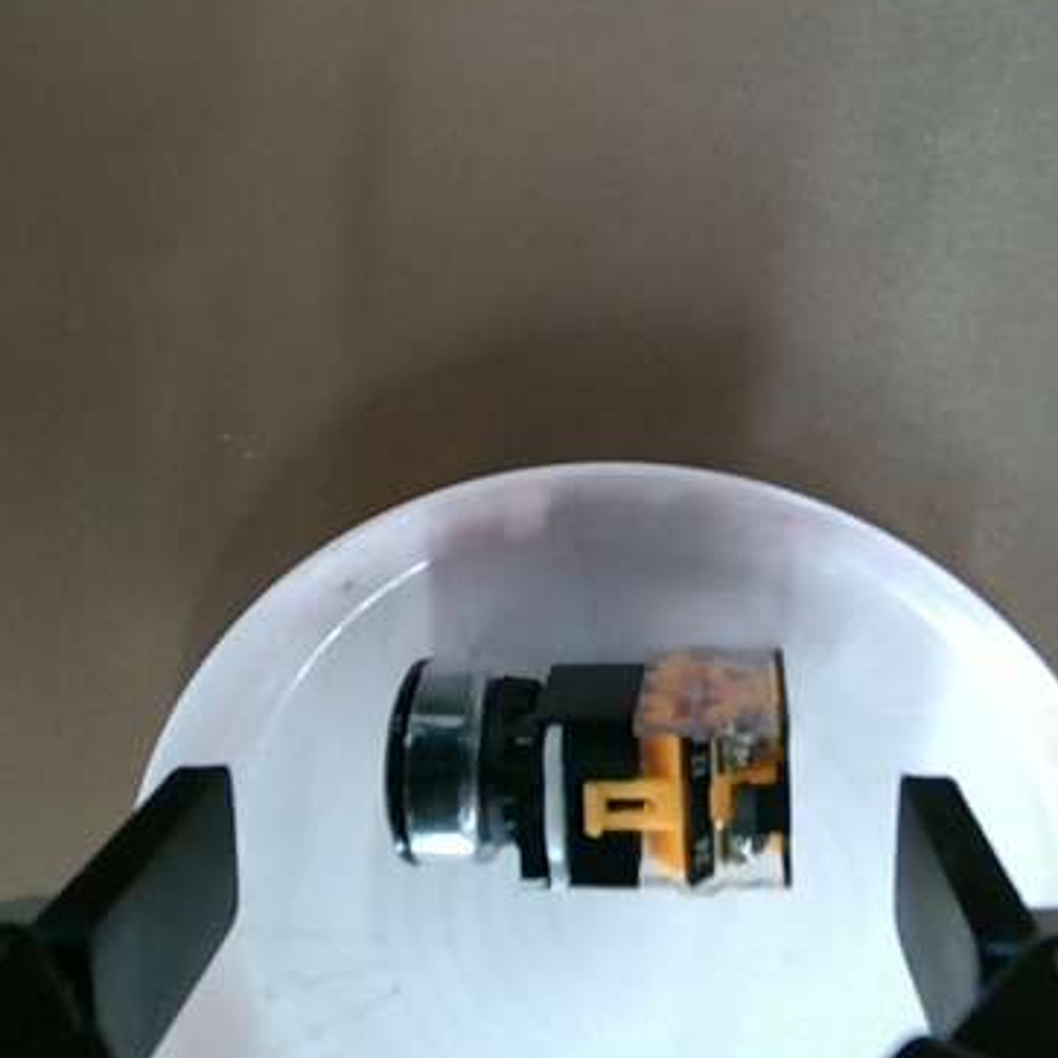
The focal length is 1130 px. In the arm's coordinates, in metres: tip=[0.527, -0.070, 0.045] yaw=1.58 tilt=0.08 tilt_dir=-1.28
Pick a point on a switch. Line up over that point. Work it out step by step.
Switch: at (645, 773)
Spot straight below the gripper: (593, 744)
Error right in the image ≈ 0.009 m
Error up in the image ≈ -0.005 m
Image right, in the arm's axes = (cos(yaw), sin(yaw)) = (cos(1.58), sin(1.58)) = (-0.009, 1.000)
Image up, in the arm's axes = (-sin(yaw), cos(yaw)) = (-1.000, -0.009)
Move = error right × image right + error up × image up = 0.009 × (-0.009, 1.000) + (-0.005) × (-1.000, -0.009) = (0.005, 0.009) m
New position = tip + move = (0.527, -0.070) + (0.005, 0.009) = (0.532, -0.061) m
Distance to move = √(0.005² + 0.009²) = 0.010 m
Lined up before the move (within 0.02 m)? 0.010 < 0.02, so yes
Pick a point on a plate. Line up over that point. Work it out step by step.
Plate: at (590, 546)
Spot straight below the gripper: (593, 744)
Error right in the image ≈ -0.002 m
Error up in the image ≈ 0.027 m
Image right, in the arm's axes = (cos(yaw), sin(yaw)) = (cos(1.58), sin(1.58)) = (-0.009, 1.000)
Image up, in the arm's axes = (-sin(yaw), cos(yaw)) = (-1.000, -0.009)
Move = error right × image right + error up × image up = -0.002 × (-0.009, 1.000) + 0.027 × (-1.000, -0.009) = (-0.027, -0.002) m
New position = tip + move = (0.527, -0.070) + (-0.027, -0.002) = (0.500, -0.072) m
Distance to move = √((-0.027)² + (-0.002)²) = 0.027 m
Lined up before the move (within 0.02 m)? 0.027 ≥ 0.02, so no
